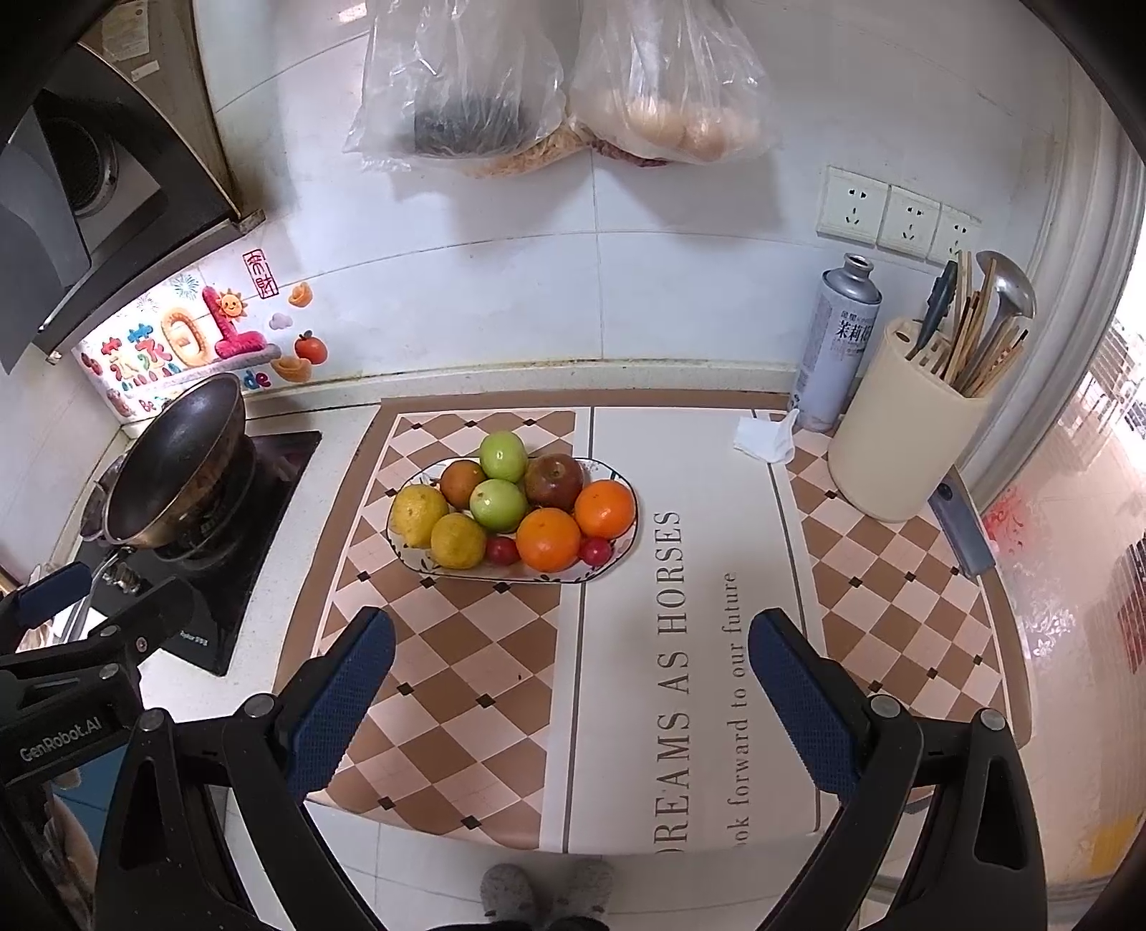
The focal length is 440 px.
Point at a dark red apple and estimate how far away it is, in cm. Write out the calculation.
Location: (553, 480)
Edges: (524, 476), (583, 485)
Span in pixels = sqrt((583 - 524)**2 + (485 - 476)**2) = 60 px
Actual span ~ 6.1 cm
Distance from the camera = focal length * actual span / span in pixels = 440 * 6.1 / 60 = 44.7 cm
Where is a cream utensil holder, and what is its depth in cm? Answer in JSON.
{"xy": [906, 437], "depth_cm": 35.8}
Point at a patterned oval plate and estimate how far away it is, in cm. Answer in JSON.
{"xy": [407, 555], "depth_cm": 44.5}
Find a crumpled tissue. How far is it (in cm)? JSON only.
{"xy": [771, 439], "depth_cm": 52.1}
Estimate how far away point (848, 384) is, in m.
0.471
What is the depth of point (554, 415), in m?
0.591
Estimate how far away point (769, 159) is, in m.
0.339
